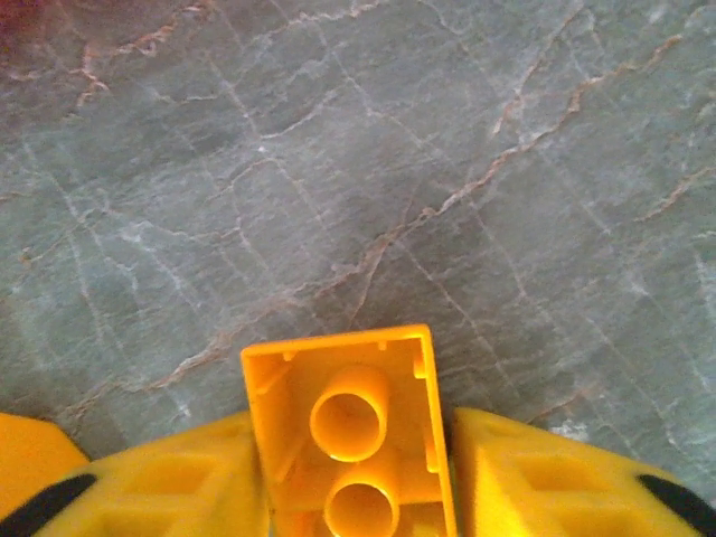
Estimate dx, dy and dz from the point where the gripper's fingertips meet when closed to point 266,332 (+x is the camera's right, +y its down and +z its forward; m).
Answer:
(-0.021, -0.020, 0.003)

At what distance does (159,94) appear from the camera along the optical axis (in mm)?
94

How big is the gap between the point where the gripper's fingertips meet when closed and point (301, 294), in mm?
32

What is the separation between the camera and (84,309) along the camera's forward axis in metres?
0.101

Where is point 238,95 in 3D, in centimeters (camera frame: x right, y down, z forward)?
(-2.6, -3.6, 9.2)

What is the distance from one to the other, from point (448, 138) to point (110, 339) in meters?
0.088

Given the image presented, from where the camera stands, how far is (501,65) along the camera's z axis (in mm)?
85

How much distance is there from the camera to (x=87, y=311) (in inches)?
3.96

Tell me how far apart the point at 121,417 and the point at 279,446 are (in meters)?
0.047

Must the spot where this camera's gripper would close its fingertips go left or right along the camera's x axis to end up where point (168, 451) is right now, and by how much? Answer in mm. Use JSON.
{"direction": "left", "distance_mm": 32}

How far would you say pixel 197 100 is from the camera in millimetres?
93

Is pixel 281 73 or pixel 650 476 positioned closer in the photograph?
pixel 650 476

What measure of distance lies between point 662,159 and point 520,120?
0.092ft

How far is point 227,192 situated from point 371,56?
4.1 cm

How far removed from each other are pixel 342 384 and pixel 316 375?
0.011m

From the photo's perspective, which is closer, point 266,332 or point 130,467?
point 130,467

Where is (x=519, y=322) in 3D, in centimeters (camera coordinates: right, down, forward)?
(3.2, 1.2, 9.0)

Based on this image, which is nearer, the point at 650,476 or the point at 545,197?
the point at 650,476

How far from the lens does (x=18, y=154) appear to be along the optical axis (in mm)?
99

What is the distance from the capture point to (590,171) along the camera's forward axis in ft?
0.280

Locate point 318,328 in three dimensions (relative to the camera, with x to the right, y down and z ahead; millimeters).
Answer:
(-10, 14, 95)

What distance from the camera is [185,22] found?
9.2 cm

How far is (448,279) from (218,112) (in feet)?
0.197

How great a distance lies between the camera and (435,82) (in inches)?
3.43
